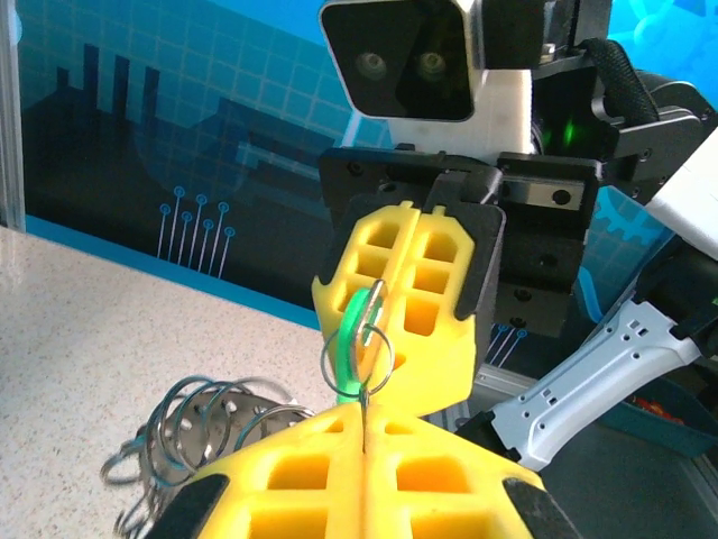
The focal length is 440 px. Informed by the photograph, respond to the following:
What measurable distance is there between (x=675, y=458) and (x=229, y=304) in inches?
32.57

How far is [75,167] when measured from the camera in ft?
2.264

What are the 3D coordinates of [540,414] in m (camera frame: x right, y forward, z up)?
(0.178, 0.427, -0.143)

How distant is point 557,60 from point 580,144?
1.87 inches

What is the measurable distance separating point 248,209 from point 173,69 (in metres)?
0.223

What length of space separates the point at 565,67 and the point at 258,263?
0.617 metres

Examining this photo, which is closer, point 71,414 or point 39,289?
point 71,414

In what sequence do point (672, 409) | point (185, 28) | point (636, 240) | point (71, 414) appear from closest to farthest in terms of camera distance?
point (71, 414), point (185, 28), point (636, 240), point (672, 409)

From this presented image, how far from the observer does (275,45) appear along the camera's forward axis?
0.578 meters

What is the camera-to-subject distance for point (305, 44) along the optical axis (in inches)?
22.60

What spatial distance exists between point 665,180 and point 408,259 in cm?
18.4

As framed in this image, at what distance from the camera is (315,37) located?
56.9 cm

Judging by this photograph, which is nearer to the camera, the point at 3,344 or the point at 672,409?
the point at 3,344

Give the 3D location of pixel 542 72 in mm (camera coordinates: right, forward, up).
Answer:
(81, 192, 87)

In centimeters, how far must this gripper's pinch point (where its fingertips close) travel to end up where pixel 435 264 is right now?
5.5

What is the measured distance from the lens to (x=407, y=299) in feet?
0.413

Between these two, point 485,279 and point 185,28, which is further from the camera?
point 185,28

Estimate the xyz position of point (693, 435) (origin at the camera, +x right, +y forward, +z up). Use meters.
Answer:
(0.584, 0.754, -0.290)

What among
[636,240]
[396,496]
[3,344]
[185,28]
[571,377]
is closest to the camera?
[396,496]

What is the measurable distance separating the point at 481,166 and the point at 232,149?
576mm

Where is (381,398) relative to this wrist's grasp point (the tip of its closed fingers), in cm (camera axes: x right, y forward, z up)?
(0.5, 2.2, 0.0)

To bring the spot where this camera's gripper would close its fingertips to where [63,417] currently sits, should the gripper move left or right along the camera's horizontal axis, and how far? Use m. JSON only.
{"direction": "left", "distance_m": 0.321}

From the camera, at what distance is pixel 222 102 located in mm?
621

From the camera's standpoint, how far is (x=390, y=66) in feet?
0.410

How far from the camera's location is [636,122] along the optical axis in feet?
0.683

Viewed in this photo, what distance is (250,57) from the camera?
0.588m

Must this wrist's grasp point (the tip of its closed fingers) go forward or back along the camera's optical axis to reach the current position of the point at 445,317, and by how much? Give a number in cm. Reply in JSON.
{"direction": "forward", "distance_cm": 2.7}
